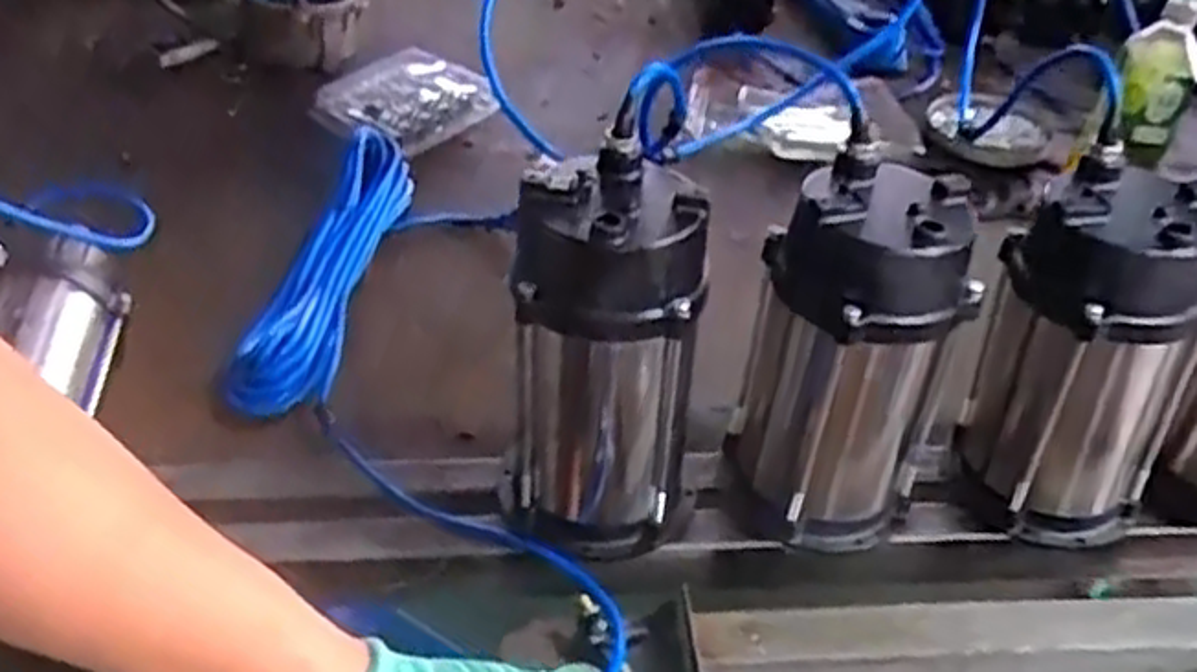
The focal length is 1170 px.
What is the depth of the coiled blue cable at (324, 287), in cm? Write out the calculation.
Opposite edges: (399, 147), (248, 417)
Physical span ≈ 27.1 cm
Span in pixels = sqrt((399 - 248)^2 + (417 - 147)^2) = 309 px
Depth = focal length * physical span / span in pixels = 1170 * 27.1 / 309 = 102.6 cm
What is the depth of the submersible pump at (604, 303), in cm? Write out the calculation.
Opposite edges: (625, 101), (604, 559)
Physical span ≈ 30.7 cm
Span in pixels = sqrt((625 - 604)^2 + (559 - 101)^2) = 458 px
Depth = focal length * physical span / span in pixels = 1170 * 30.7 / 458 = 78.4 cm
